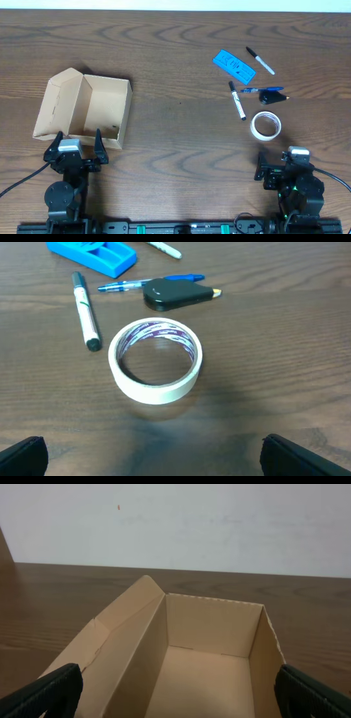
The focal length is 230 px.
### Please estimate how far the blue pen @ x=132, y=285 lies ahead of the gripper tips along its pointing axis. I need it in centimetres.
25.2

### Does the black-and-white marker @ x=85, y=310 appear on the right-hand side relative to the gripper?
No

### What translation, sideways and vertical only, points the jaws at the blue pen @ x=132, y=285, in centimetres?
2.6 to the left, 4.5 up

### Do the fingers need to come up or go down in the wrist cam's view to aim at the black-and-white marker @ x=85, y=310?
up

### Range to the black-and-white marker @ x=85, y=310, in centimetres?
26.8

